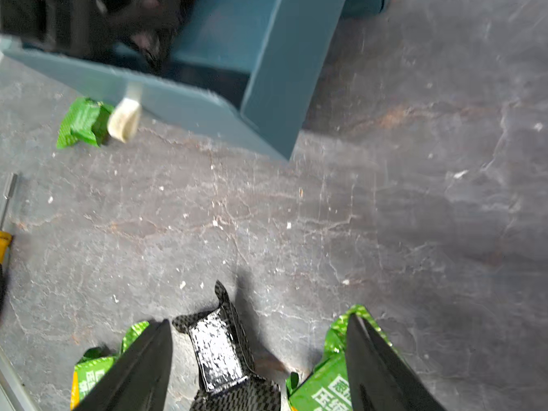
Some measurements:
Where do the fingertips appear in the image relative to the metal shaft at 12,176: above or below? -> below
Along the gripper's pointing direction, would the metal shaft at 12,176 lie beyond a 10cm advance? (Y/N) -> Y
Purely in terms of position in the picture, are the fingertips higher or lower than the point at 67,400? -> higher
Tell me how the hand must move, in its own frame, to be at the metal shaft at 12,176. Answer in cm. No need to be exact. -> 33 left, 6 down, 27 forward
